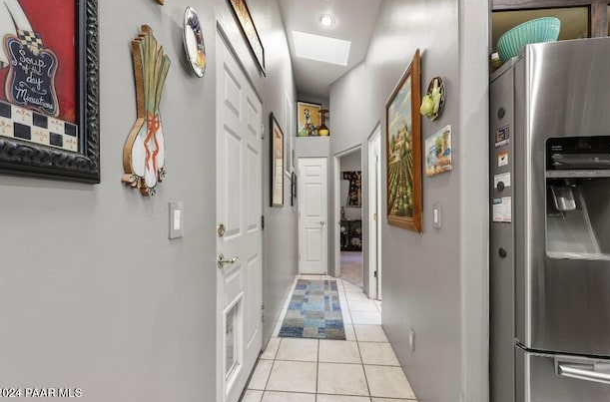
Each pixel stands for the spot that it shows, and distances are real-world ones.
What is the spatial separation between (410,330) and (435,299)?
0.55m

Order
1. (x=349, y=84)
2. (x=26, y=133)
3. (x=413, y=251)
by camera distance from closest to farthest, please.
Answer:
(x=26, y=133) < (x=413, y=251) < (x=349, y=84)

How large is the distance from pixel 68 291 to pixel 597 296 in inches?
61.7

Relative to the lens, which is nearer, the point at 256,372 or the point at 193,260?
the point at 193,260

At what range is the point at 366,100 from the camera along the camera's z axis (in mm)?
3528

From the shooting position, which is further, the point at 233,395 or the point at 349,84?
the point at 349,84

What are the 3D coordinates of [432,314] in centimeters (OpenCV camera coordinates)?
(70, 62, 150)

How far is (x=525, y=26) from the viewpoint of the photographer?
1.11 meters

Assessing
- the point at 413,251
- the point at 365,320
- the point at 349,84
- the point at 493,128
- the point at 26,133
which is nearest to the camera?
the point at 26,133

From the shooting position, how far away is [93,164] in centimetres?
59

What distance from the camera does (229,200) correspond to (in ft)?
5.07

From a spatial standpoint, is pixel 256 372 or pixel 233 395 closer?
pixel 233 395

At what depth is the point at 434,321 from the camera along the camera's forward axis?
1.47 metres

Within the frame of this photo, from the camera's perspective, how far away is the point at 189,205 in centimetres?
107

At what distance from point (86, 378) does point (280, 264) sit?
2.46 meters

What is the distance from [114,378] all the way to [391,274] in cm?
215

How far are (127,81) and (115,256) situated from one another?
1.50 ft

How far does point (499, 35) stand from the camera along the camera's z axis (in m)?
1.35

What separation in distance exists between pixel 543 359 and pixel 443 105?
3.69 ft

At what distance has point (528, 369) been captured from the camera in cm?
101

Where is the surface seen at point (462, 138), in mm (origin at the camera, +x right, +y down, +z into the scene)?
(687, -274, 1200)

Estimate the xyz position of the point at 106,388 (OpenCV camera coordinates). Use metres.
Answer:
(-0.47, 0.44, 0.65)

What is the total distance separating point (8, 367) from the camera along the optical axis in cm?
45
